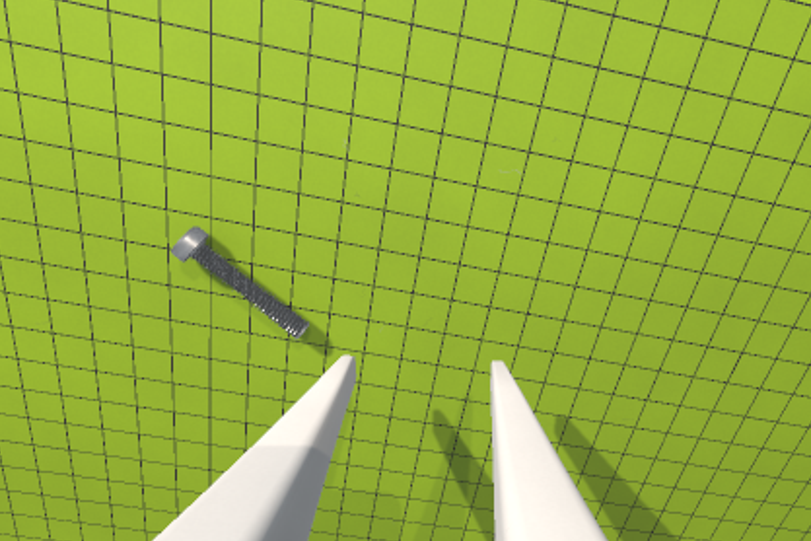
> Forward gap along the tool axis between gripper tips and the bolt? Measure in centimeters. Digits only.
1.6
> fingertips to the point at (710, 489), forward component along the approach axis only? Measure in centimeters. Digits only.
2.6
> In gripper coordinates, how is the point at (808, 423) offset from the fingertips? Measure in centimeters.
11.8 to the right, 3.7 down and 2.6 forward
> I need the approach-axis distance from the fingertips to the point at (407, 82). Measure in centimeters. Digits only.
2.3
